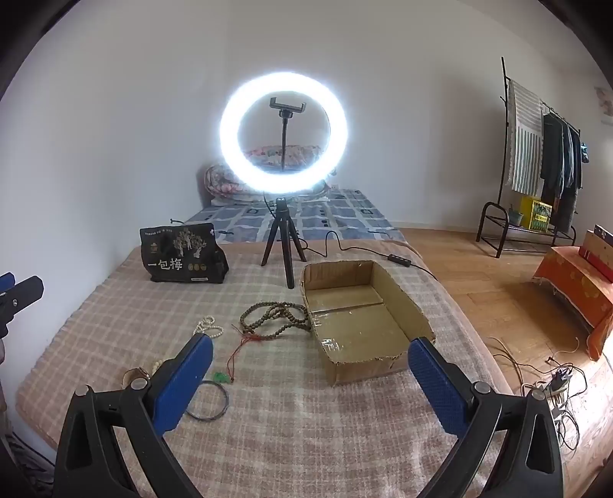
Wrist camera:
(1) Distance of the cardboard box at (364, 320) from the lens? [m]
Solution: 0.425
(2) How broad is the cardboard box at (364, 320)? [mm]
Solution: 183
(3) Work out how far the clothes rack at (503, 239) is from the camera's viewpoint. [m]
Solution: 1.326
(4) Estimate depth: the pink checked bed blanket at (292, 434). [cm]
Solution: 24.0
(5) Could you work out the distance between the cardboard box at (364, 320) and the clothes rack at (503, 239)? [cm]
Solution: 166.7
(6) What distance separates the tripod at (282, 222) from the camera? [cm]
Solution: 53.6
